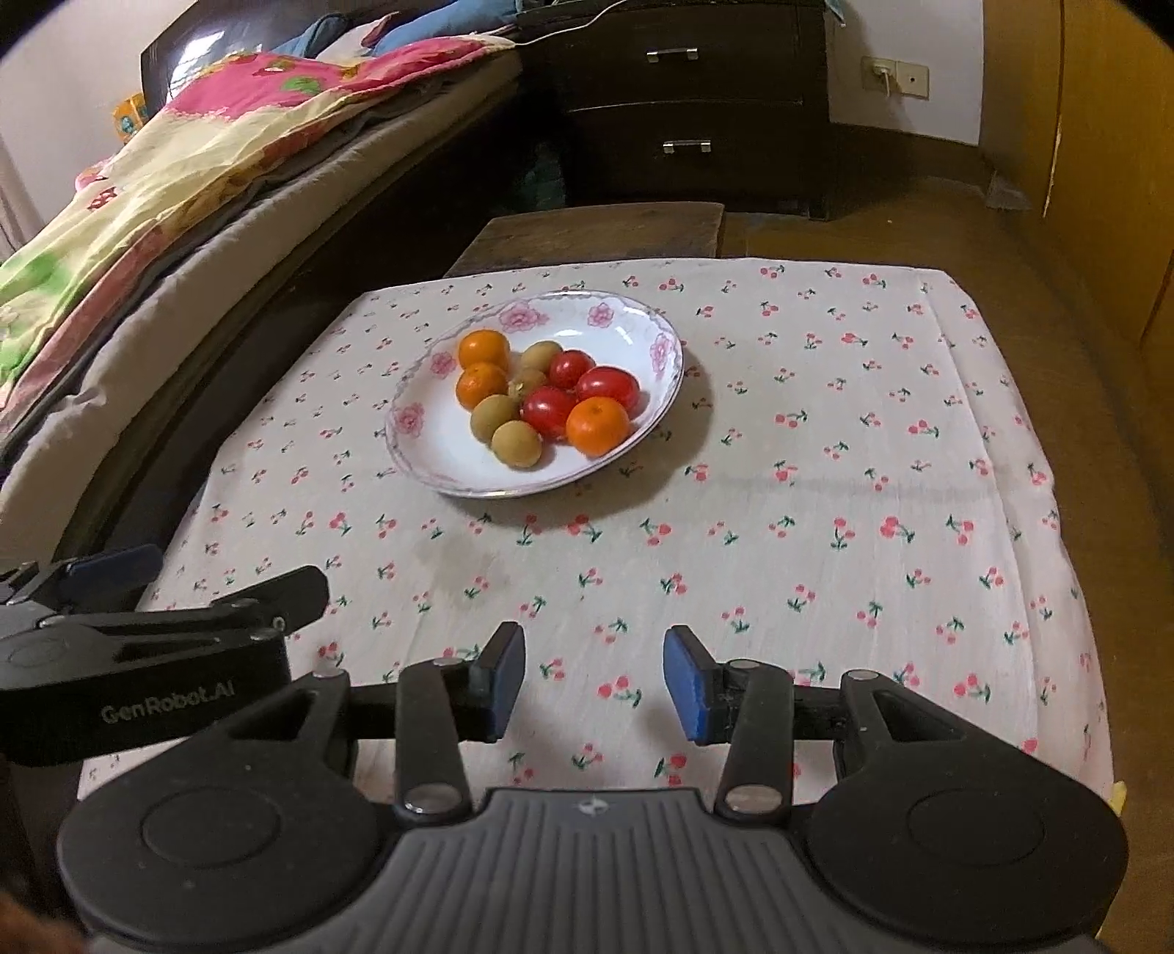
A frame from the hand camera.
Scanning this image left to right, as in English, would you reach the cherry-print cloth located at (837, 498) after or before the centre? After
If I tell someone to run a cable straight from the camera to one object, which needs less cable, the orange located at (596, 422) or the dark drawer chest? The orange
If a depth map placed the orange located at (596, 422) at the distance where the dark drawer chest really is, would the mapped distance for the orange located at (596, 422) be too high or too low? Too high
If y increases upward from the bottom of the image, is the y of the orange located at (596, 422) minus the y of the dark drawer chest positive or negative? Negative
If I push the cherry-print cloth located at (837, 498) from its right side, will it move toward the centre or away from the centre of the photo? Toward the centre
